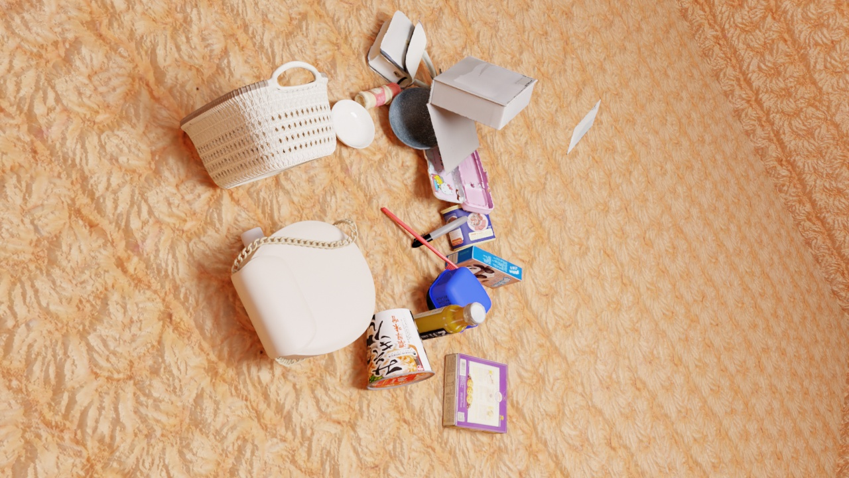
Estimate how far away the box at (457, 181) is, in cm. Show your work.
Opposite edges: (422, 150), (490, 211)
Real span ≈ 20.1 cm
Apparent span = √((490 − 422)² + (211 − 150)²) = 91 px
Focal length ≈ 610 px
Distance from the camera = focal length × real span ÷ apparent span = 610 × 20.1 ÷ 91 = 134.7 cm
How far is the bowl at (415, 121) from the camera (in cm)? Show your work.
Opposite edges: (416, 86), (416, 149)
Real span ≈ 13.5 cm
Apparent span = 149 − 86 = 63 px
Distance from the camera = focal length × real span ÷ apparent span = 610 × 13.5 ÷ 63 = 130.7 cm
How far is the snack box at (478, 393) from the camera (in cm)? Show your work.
Opposite edges: (474, 356), (474, 429)
Real span ≈ 14.9 cm
Apparent span = 429 − 356 = 73 px
Distance from the camera = focal length × real span ÷ apparent span = 610 × 14.9 ÷ 73 = 124.5 cm
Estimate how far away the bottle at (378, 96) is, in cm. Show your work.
Opposite edges: (356, 101), (401, 88)
Real span ≈ 9.9 cm
Apparent span = √((401 − 356)² + (101 − 88)²) = 47 px
Distance from the camera = focal length × real span ÷ apparent span = 610 × 9.9 ÷ 47 = 128.5 cm
